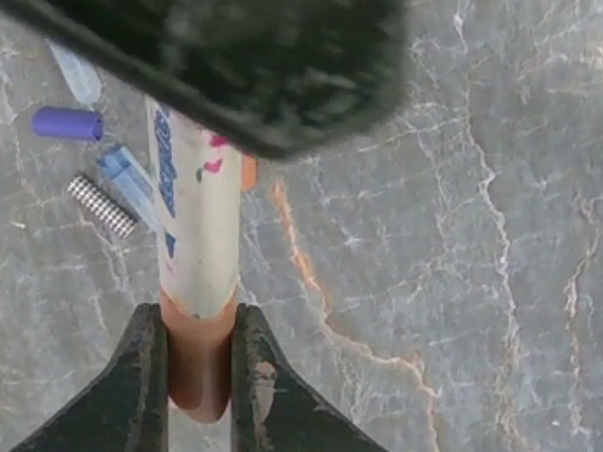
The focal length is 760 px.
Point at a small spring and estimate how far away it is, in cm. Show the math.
Pixel: (95, 202)
Endpoints: (70, 181), (130, 230)
Span in pixels = √((130 - 70)² + (230 - 181)²) = 77 px
True span ≈ 3.5 cm
Distance from the camera = focal length · true span / span in pixels = 760 · 3.5 / 77 = 34.5 cm
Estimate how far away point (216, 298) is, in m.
0.116
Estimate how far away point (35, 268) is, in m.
0.382
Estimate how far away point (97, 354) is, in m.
0.392
